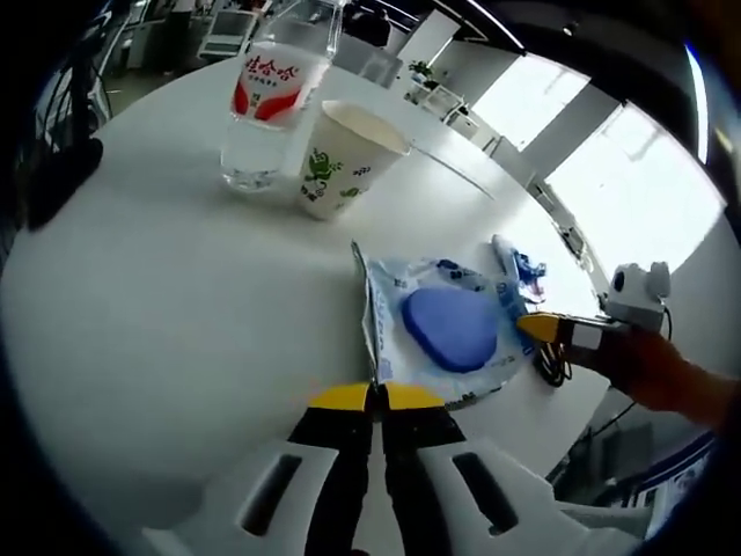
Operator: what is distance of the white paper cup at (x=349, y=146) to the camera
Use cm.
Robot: Approx. 13.7 cm.
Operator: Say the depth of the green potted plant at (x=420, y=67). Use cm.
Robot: Approx. 250.1 cm.
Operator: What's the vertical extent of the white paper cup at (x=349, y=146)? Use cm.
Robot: Approx. 7.9 cm.
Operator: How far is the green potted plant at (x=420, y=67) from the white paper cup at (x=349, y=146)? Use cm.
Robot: Approx. 378.3 cm.
